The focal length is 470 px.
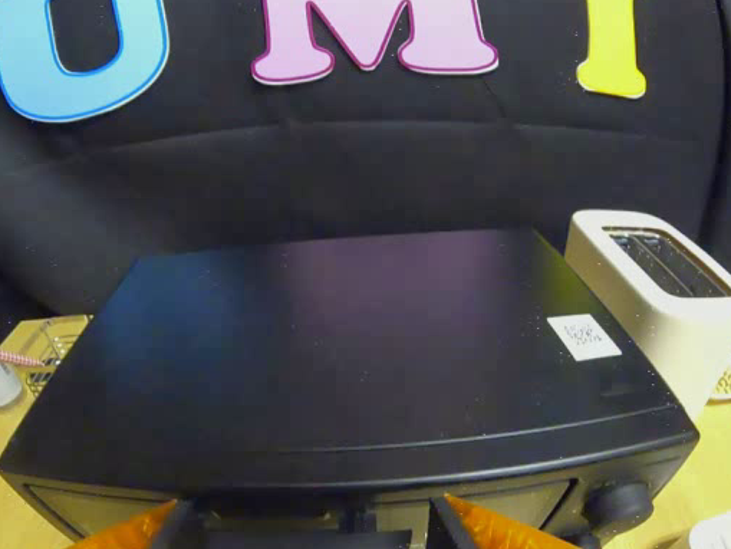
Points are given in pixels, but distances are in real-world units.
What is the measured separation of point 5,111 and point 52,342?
451 millimetres

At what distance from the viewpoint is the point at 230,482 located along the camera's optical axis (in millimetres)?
135

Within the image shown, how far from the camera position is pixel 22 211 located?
63.5 centimetres

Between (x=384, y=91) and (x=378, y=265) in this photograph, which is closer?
(x=378, y=265)

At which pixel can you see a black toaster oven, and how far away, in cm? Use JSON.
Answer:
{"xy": [348, 360], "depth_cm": 19.7}

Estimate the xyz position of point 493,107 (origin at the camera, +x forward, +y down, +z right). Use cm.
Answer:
(69.8, -31.0, 21.1)

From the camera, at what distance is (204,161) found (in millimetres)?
680

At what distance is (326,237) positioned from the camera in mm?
767

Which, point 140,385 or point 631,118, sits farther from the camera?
point 631,118

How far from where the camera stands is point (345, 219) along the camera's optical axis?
0.756 meters

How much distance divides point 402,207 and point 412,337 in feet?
1.878

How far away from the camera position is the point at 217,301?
0.247m

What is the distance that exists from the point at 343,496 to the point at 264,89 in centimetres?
66.4

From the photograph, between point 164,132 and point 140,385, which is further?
point 164,132

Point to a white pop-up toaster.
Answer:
(664, 302)

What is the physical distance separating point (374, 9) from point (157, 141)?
0.406 m

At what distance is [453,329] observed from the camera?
214mm

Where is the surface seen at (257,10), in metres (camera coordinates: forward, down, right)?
(0.586, -0.458, -0.142)

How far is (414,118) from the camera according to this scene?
694 mm
